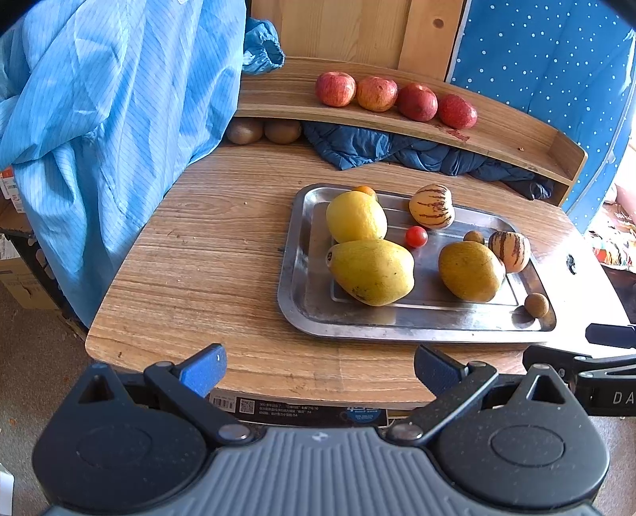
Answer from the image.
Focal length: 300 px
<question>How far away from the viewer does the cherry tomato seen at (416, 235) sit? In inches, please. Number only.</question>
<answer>11.5</answer>
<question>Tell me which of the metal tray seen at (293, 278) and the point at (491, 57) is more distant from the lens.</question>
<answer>point at (491, 57)</answer>
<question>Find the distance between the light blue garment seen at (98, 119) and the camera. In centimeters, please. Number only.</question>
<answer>18.3</answer>
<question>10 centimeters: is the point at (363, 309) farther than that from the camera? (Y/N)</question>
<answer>Y</answer>
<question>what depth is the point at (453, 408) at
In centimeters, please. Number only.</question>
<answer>6.7</answer>
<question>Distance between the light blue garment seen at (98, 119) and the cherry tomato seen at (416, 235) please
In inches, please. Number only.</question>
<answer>13.2</answer>
